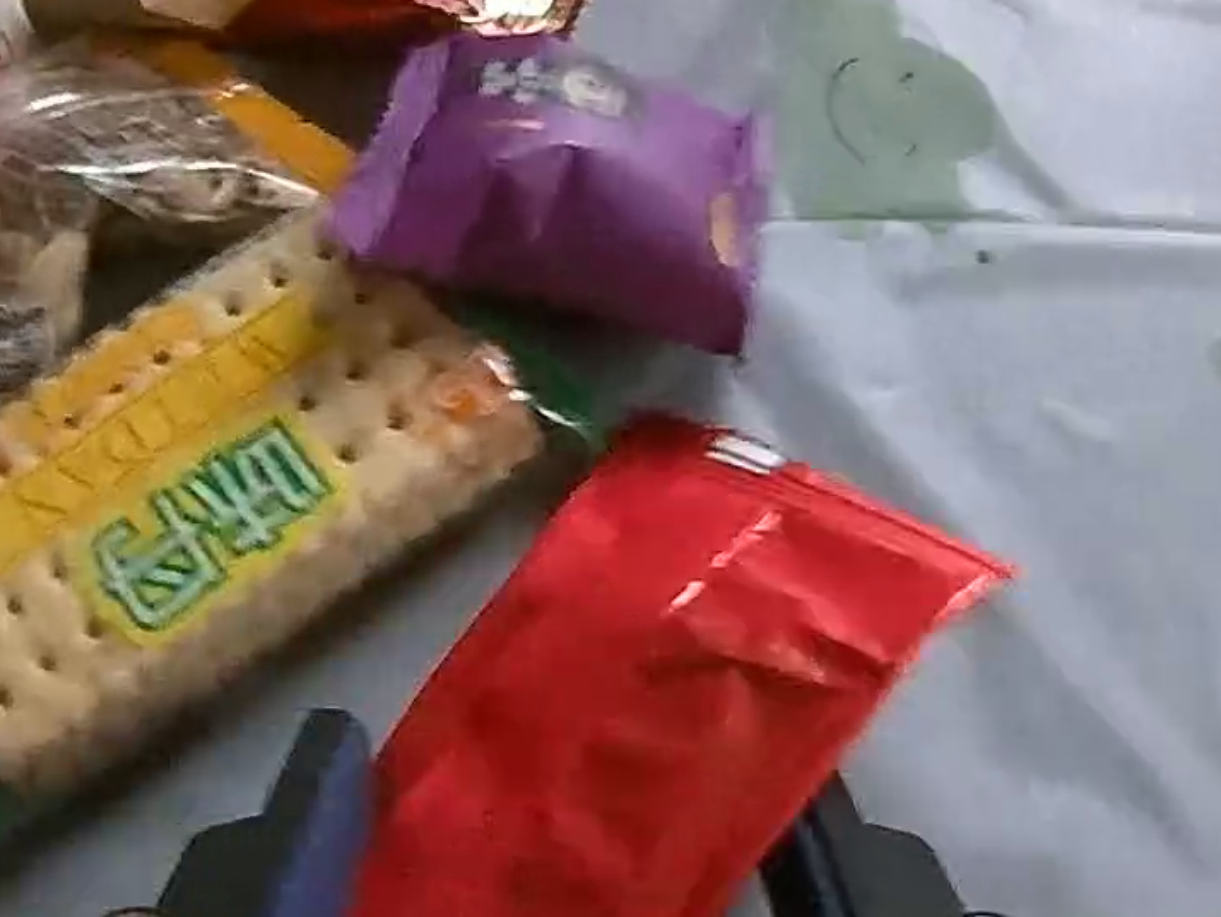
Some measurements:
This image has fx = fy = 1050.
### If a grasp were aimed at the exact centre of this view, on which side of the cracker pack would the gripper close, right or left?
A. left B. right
B

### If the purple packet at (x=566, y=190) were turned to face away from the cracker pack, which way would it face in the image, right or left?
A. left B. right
B

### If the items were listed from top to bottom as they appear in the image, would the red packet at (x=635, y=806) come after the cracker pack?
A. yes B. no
A

